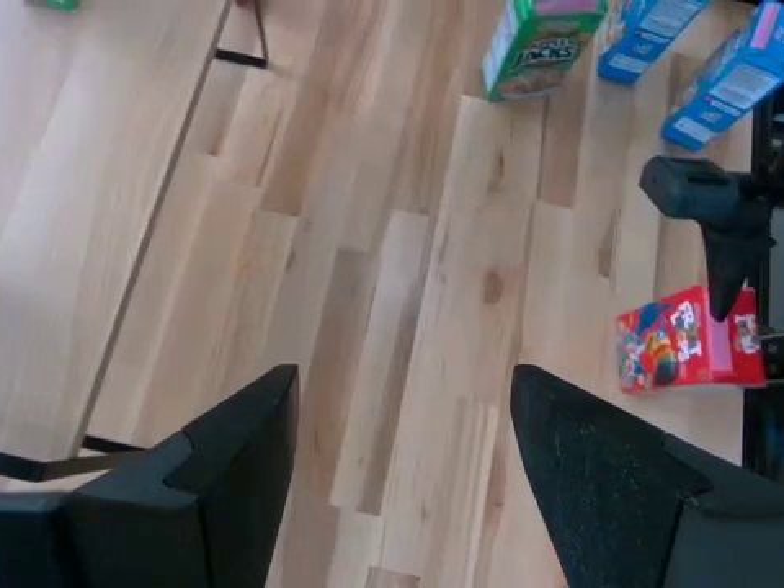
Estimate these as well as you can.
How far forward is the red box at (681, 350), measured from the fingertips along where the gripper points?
27.3 cm
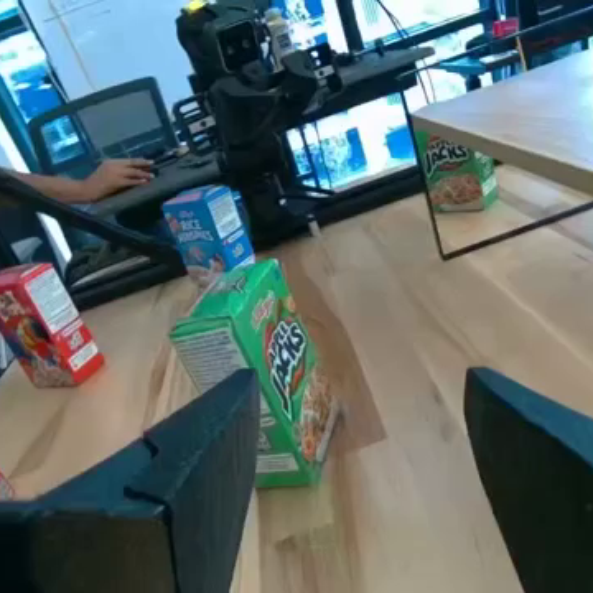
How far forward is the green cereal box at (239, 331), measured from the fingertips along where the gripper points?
15.2 cm
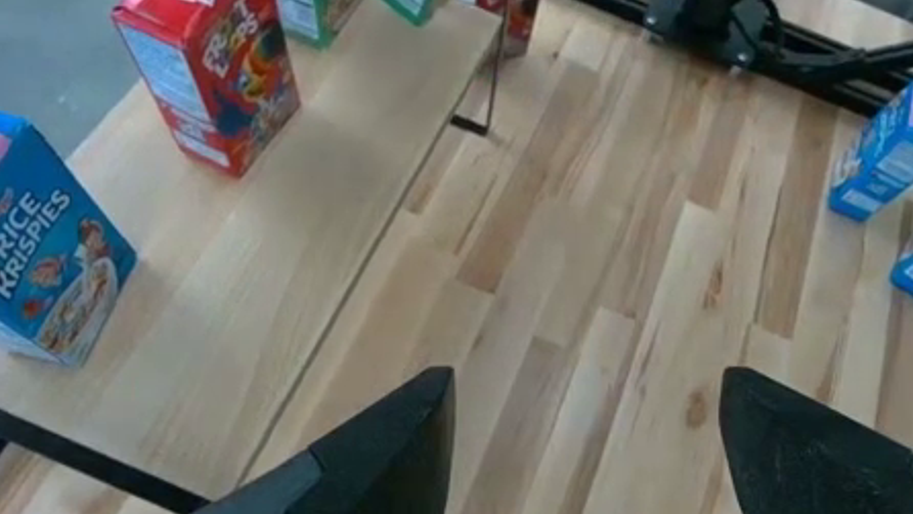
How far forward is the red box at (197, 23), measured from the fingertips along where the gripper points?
25.0 cm
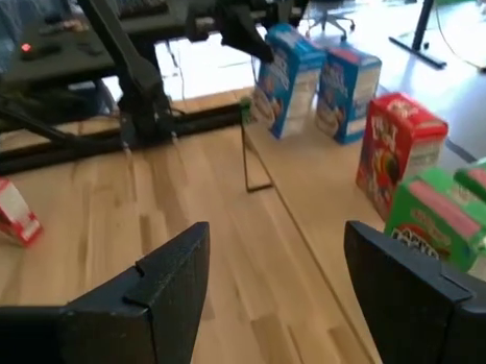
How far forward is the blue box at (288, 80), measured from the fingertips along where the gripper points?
31.9 cm
